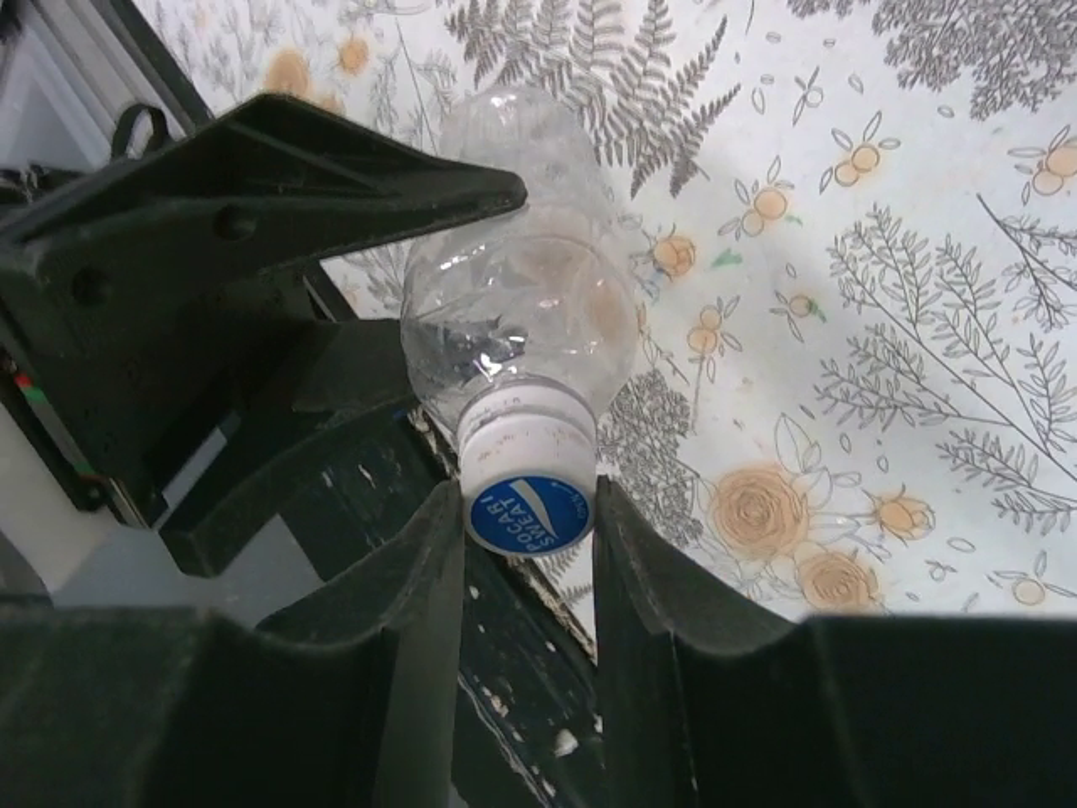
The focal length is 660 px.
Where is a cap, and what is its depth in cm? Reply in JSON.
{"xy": [525, 436], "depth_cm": 13.1}
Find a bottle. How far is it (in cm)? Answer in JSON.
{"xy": [517, 318], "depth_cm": 16.0}
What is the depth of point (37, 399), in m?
0.139
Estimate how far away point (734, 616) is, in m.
0.075
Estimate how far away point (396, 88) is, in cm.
35.2
